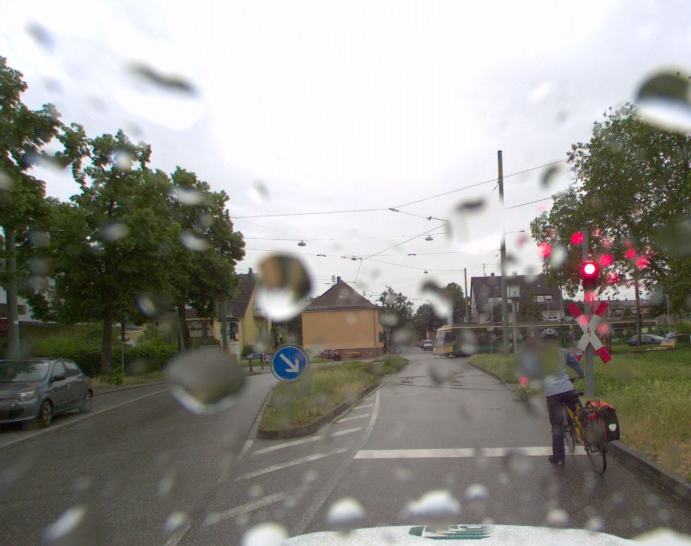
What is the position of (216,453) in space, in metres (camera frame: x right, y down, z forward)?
(-2.07, 3.01, 8.42)

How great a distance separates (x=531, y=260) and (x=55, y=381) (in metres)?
11.0

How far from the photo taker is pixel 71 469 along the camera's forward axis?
7.43 meters

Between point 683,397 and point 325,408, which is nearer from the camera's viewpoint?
point 683,397

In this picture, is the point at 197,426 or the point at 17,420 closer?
the point at 197,426

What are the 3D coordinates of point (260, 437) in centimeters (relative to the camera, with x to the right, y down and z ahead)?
(-140, 286, 871)

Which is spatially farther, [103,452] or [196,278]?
[196,278]

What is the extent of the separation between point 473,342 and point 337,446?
41.4 metres

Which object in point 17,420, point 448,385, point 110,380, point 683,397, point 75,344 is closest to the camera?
point 683,397

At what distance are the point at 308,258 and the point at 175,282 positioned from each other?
68.3 feet

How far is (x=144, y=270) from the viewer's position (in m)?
23.9

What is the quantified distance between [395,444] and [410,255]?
16269 millimetres

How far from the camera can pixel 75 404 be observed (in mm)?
13950

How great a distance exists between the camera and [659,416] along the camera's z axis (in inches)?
229

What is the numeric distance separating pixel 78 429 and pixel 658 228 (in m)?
30.3

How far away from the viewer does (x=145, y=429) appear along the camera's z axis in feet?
35.5

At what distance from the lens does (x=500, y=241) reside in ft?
84.4

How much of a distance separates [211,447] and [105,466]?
145cm

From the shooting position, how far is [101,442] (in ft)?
32.1

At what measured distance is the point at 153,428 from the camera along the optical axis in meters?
10.7

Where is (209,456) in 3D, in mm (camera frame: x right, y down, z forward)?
(-2194, 3061, 8477)

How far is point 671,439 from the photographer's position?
5.45 m

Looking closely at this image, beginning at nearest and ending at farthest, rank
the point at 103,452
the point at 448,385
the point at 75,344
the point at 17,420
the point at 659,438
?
1. the point at 659,438
2. the point at 103,452
3. the point at 17,420
4. the point at 448,385
5. the point at 75,344
